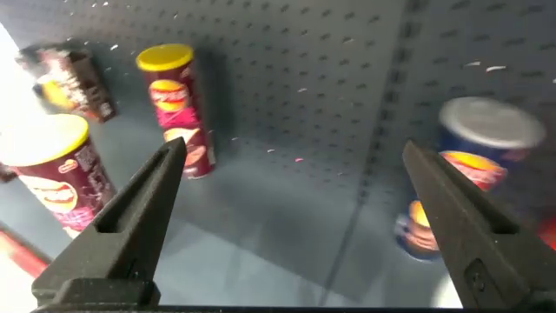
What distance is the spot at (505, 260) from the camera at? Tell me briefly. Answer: The camera is 6.8 cm from the spot at (505, 260).
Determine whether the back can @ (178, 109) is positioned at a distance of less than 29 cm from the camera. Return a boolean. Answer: false
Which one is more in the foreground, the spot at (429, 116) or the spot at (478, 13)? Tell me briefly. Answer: The closer one is the spot at (478, 13).
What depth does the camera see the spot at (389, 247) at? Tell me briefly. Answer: Its depth is about 40.5 cm.
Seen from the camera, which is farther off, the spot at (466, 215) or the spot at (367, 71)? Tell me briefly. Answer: The spot at (367, 71).
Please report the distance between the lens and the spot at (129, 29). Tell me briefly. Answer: Roughly 45.4 cm.
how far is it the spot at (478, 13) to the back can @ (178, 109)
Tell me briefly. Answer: Somewhere around 34.8 cm.
